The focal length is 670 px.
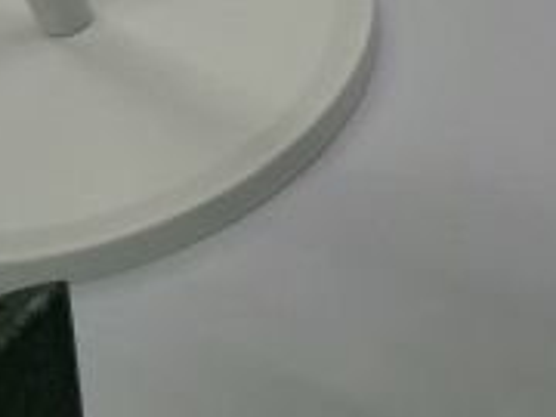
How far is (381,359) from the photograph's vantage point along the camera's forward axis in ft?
0.475

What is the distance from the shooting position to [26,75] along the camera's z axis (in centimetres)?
21.3

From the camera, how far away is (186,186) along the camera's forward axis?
0.563 ft

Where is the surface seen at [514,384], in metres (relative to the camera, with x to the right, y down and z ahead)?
(0.050, 0.037, 0.137)

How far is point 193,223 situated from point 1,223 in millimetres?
48

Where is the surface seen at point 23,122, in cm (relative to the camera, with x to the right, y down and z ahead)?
(-7.3, -2.4, 19.8)

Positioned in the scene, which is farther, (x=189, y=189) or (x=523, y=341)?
(x=189, y=189)

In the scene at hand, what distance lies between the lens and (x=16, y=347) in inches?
3.03

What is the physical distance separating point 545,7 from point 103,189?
0.151 meters

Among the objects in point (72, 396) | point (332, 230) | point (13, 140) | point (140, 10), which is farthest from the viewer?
point (140, 10)

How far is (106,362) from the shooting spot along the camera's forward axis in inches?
6.02

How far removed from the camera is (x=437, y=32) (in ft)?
0.716

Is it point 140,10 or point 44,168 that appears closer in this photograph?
point 44,168

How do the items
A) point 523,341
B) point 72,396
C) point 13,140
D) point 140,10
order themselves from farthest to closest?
point 140,10 > point 13,140 > point 523,341 > point 72,396

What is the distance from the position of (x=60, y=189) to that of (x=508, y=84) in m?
0.129

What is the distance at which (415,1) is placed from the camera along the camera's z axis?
0.756 ft

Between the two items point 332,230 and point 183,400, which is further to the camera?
point 332,230

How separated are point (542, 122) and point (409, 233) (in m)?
0.055

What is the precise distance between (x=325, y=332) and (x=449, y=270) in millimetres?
34

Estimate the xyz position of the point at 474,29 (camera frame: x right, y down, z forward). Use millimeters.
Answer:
(63, -57, 217)

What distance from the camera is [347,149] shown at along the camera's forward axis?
0.189 m

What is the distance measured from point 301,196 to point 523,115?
0.068m

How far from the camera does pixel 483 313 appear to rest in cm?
14.9
